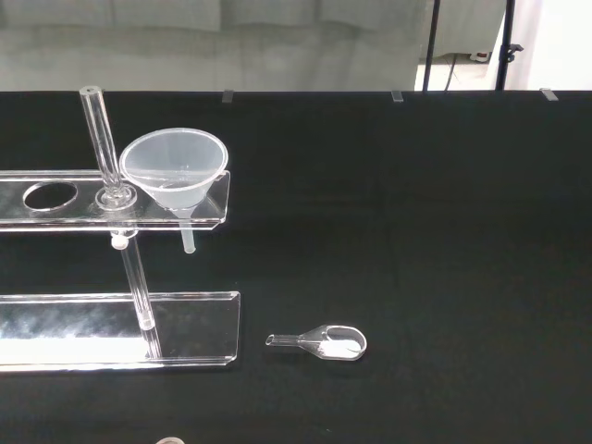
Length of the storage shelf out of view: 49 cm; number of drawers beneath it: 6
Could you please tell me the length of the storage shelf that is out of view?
It is 49 cm.

Let me know the depth of pixel (160, 255). In centimetres, please.
Roughly 70.2 centimeters.

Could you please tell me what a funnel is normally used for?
A funnel is normally used to guide liquids or powders into a narrow opening.

Depth to pixel (151, 247), please. In centimetres, please.
Roughly 71.3 centimeters.

Would you say pixel (543, 111) or the funnel located at (175, 168) is farther from the camera?
Pixel (543, 111).

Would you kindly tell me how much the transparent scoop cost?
I'm sorry, but I can't tell its price from the photo.

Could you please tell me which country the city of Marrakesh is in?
Marrakesh is in Morocco.

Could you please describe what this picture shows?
The picture shows a clear plastic rack holding a funnel and a clear tube, with a small transparent scoop lying beside it on a black surface.

